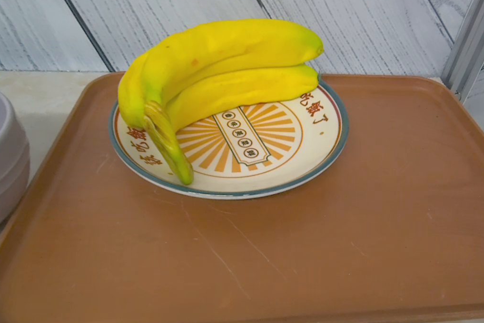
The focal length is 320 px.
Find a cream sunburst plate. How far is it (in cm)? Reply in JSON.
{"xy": [257, 150], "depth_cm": 27.0}
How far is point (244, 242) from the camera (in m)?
0.217
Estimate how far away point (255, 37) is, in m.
0.265
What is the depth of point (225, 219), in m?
0.229
